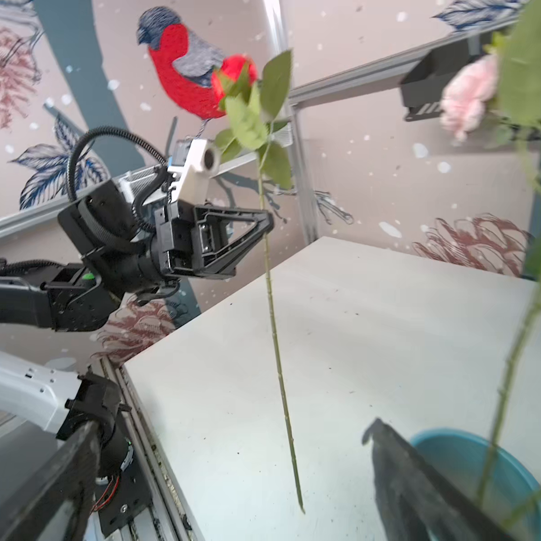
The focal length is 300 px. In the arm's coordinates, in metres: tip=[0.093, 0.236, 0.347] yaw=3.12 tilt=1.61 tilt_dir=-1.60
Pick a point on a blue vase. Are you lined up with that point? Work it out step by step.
Blue vase: at (474, 471)
Going straight down, the gripper lands: below the image
Offset right in the image ≈ 0.121 m
Offset up in the image ≈ 0.063 m
Image right, in the arm's axes = (cos(yaw), sin(yaw)) = (cos(3.12), sin(3.12)) = (-1.000, 0.022)
Image up, in the arm's axes = (-sin(yaw), cos(yaw)) = (-0.022, -1.000)
Move = offset right × image right + offset up × image up = 0.121 × (-1.000, 0.022) + 0.063 × (-0.022, -1.000) = (-0.122, -0.060) m
Goal = tip + move = (0.093, 0.236) + (-0.122, -0.060) = (-0.029, 0.176) m
Length of the move = √((-0.122)² + (-0.060)²) = 0.136 m
Lined up (within 0.02 m)? 0.136 ≥ 0.02, so no
